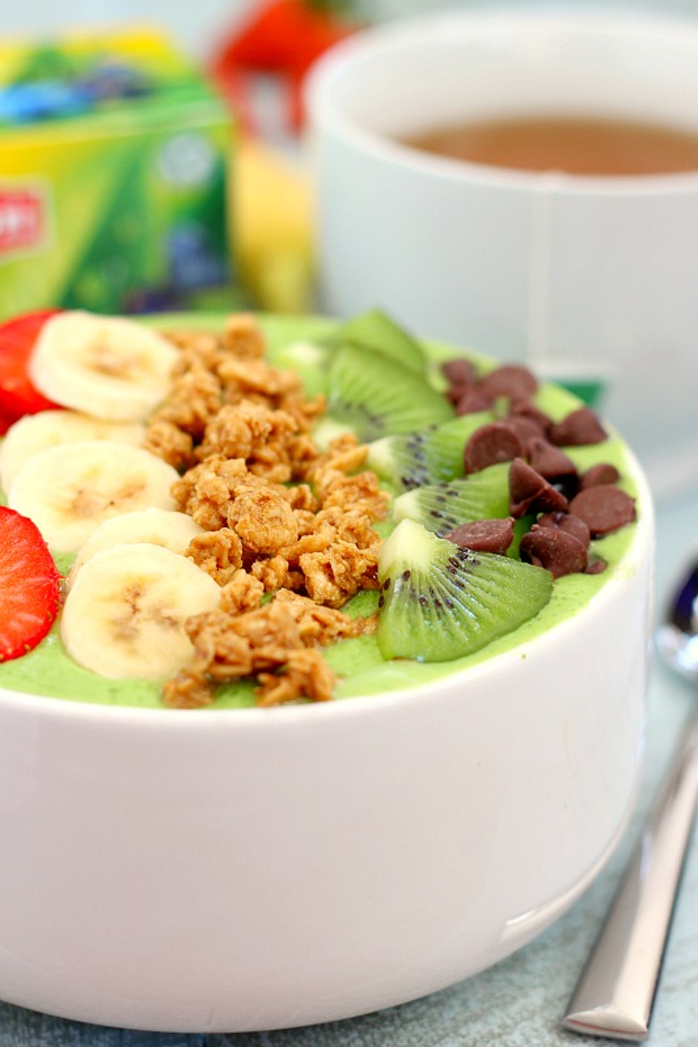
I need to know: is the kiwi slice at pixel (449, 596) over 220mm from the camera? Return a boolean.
True
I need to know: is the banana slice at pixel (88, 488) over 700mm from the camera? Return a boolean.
False
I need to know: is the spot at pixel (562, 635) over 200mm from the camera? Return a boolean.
True
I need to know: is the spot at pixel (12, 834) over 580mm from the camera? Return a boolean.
False
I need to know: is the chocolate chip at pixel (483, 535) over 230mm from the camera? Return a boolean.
True
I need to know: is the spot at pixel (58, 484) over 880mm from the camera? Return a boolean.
False
